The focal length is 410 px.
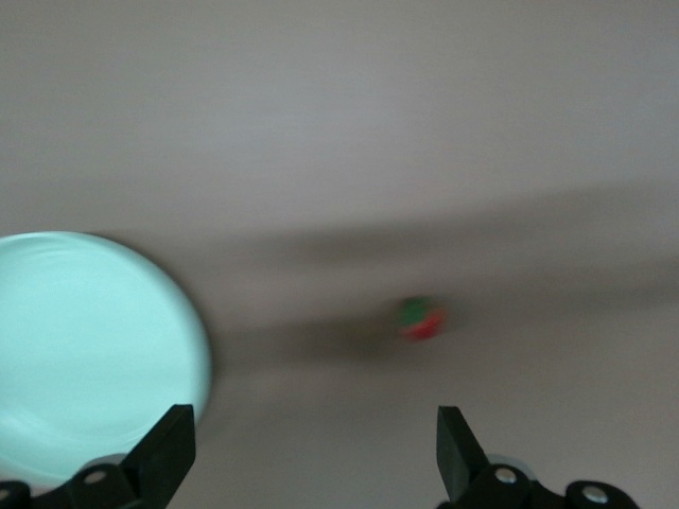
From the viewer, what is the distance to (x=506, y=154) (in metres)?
0.310

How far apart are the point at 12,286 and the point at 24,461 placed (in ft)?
0.459

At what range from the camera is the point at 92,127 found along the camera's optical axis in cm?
29.3

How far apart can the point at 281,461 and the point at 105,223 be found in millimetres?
241

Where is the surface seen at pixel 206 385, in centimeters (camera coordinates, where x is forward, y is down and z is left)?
(32.6, 10.1, 10.9)

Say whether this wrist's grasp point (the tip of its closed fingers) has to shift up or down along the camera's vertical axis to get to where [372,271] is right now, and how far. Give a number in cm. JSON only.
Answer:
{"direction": "up", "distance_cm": 5.2}

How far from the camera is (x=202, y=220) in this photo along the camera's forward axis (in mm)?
309

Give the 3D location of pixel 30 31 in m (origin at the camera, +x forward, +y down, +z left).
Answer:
(0.280, -0.156, 0.214)

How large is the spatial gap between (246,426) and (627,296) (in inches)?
13.14

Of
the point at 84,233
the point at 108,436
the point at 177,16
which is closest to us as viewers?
the point at 177,16

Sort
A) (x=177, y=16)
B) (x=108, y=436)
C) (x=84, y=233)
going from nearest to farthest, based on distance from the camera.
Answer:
(x=177, y=16), (x=84, y=233), (x=108, y=436)

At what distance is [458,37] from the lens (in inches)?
11.54

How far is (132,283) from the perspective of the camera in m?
0.303

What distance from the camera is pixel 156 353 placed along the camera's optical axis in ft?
1.039

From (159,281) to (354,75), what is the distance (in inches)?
8.15

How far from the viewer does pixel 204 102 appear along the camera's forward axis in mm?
294

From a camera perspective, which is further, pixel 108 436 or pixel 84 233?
pixel 108 436

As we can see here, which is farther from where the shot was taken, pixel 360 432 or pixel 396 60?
pixel 360 432

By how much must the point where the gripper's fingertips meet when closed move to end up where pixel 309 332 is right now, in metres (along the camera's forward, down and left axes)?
(0.165, -0.004, 0.017)

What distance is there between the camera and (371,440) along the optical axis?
0.350m

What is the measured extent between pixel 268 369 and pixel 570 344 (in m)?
0.251

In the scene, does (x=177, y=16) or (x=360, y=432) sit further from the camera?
(x=360, y=432)

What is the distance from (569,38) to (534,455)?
13.41 inches

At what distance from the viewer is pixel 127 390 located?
1.062 ft

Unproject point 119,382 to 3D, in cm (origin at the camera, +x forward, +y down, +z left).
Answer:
(32.3, 9.7, 17.7)

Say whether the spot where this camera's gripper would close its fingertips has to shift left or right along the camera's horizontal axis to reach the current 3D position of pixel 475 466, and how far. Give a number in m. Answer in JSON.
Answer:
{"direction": "right", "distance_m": 0.047}

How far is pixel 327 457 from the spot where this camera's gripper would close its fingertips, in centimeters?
21.6
